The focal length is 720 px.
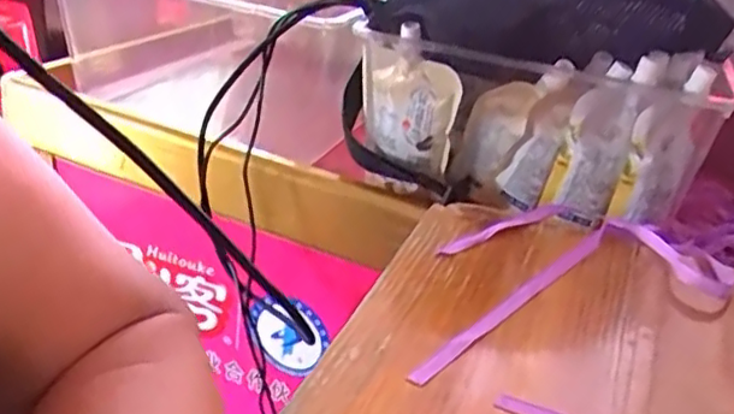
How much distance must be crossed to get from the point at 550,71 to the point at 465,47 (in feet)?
0.225

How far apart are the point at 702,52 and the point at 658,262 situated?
21.6 centimetres

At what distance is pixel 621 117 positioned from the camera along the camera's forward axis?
56.6 centimetres

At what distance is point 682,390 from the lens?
0.378 meters

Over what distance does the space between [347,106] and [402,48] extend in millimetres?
82

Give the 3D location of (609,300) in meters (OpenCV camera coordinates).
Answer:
(0.146, 0.056, 0.438)

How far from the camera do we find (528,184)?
587mm

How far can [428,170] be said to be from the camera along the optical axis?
61.6 cm

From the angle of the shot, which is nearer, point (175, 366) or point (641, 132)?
point (175, 366)

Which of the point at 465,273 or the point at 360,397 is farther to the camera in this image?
the point at 465,273

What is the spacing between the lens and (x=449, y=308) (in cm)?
41.9

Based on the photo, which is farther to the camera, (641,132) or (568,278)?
(641,132)

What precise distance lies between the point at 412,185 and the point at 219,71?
447 mm

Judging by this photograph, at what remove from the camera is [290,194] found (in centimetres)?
63.8

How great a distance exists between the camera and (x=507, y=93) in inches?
22.81

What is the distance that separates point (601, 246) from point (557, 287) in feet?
0.223

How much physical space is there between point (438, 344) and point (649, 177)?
0.883ft

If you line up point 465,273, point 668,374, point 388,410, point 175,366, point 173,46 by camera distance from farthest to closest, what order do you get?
point 173,46 → point 465,273 → point 668,374 → point 388,410 → point 175,366

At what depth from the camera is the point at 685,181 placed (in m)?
0.576

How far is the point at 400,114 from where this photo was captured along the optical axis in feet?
1.986

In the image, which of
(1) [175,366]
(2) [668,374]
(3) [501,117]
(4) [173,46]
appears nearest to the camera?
(1) [175,366]

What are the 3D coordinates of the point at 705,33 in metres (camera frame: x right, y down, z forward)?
(0.285, -0.146, 0.610)

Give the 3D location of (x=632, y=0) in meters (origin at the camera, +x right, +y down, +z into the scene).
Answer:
(0.231, -0.180, 0.632)
